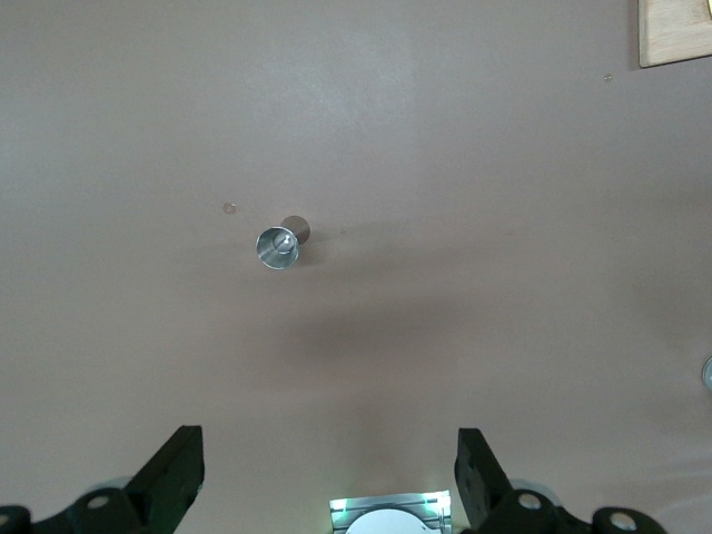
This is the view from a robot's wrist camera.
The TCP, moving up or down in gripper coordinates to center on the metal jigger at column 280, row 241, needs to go 6.7 cm up.
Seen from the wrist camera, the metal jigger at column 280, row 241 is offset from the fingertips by 8.0 cm left.
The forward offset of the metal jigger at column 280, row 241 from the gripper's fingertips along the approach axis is 32.9 cm.
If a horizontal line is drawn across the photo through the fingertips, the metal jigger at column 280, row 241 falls above it.
